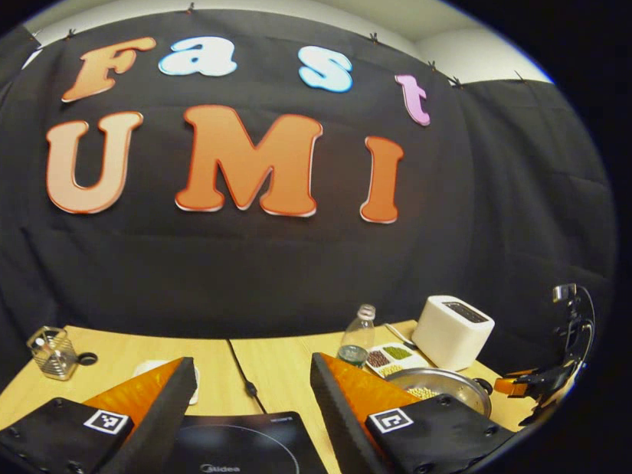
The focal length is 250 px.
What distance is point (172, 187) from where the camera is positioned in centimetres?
48.3

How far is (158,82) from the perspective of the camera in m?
0.426

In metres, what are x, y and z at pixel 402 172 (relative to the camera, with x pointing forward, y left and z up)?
(0.731, -0.288, 0.229)

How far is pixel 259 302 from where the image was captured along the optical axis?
616mm

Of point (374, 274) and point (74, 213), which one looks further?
point (374, 274)

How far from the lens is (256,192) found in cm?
56.0

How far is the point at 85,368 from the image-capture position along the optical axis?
0.274m

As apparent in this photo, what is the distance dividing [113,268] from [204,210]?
0.964 ft

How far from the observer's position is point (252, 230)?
574 mm

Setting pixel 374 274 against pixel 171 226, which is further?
pixel 374 274

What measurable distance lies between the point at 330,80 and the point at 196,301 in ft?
2.688

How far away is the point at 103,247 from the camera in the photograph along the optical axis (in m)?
0.430

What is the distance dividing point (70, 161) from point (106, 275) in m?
0.371

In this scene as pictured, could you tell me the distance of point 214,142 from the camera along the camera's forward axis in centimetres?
50.1

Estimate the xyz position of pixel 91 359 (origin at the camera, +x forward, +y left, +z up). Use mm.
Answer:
(311, 488, -325)

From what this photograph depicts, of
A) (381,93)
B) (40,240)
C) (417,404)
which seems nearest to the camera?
(417,404)

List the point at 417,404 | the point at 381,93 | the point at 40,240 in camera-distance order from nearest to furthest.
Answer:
the point at 417,404, the point at 40,240, the point at 381,93

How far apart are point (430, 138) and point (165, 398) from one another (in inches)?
39.39

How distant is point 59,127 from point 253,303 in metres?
0.816

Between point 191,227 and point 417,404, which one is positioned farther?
point 191,227

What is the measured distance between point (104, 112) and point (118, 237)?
1.317 feet

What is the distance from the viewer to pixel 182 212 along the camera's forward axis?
19.70 inches

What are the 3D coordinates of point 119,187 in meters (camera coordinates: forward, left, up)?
(0.429, 0.449, 0.148)
